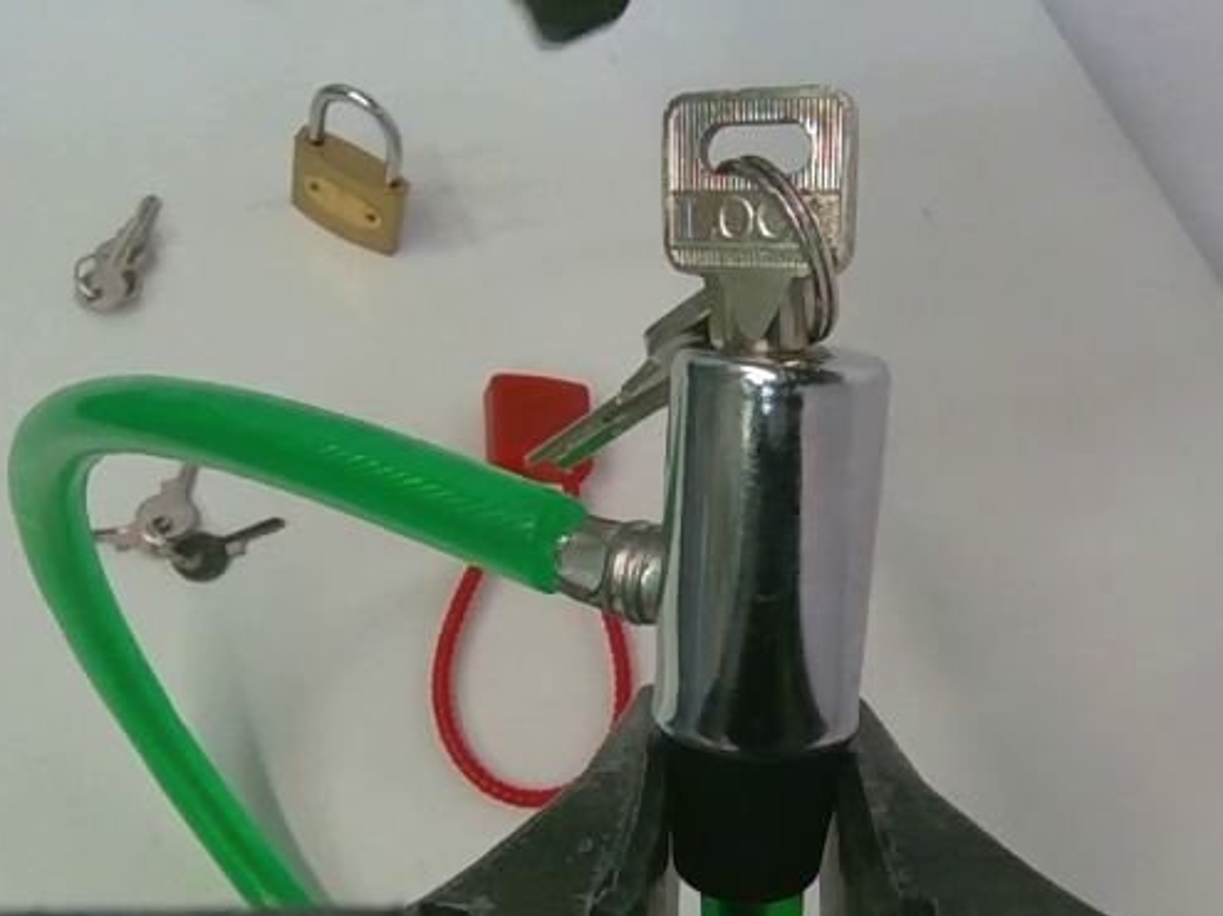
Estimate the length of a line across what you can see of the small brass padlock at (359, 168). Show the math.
Physical size ≈ 3.7 cm
Edge pixels: (293, 160), (401, 174)
Size in pixels = sqrt((401 - 293)^2 + (174 - 160)^2) = 109 px
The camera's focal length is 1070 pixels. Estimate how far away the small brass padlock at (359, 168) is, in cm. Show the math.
Depth = focal length * physical size / size in pixels = 1070 * 3.7 / 109 = 36.3 cm
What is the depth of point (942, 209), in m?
0.507
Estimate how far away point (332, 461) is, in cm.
13.2
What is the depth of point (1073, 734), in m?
0.410
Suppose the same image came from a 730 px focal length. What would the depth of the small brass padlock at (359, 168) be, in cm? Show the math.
Depth = focal length * physical size / size in pixels = 730 * 3.7 / 109 = 24.8 cm
